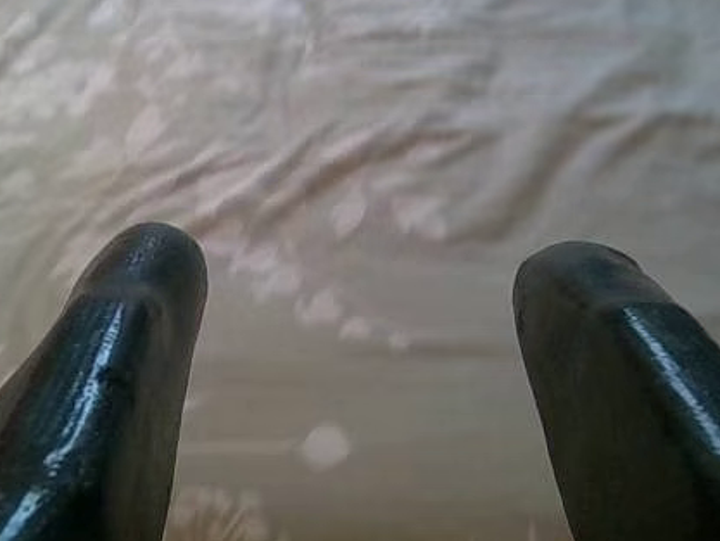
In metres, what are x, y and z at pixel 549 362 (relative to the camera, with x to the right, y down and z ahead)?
(0.025, 0.012, 0.097)

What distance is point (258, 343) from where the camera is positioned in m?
0.36

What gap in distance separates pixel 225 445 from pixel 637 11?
44.5 cm

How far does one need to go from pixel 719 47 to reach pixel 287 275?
36.1cm

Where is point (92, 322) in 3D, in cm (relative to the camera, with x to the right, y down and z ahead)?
(-2.7, 0.5, 6.9)

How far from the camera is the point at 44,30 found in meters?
0.51

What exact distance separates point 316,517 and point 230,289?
12.9 cm

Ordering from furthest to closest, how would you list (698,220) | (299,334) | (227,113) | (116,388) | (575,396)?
(227,113) > (698,220) > (299,334) > (575,396) > (116,388)

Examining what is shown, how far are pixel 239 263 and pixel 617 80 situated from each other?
0.29 meters

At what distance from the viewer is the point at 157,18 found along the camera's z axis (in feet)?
1.73

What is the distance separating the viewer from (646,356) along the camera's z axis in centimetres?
7.1

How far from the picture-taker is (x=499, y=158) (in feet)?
1.44

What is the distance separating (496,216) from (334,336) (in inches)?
4.84

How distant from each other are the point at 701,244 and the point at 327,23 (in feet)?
1.00

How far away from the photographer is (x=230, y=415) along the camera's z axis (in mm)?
338

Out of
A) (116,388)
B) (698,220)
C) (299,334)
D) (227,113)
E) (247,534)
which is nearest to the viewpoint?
(116,388)

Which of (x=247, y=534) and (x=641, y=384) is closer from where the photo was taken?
(x=641, y=384)

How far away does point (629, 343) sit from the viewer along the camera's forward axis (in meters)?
0.07

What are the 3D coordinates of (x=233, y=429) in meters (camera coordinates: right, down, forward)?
(-0.062, 0.076, 0.334)

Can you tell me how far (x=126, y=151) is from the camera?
441 millimetres

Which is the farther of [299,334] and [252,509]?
[299,334]

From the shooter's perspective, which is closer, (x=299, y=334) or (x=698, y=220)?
(x=299, y=334)

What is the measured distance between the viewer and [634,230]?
40.6 centimetres
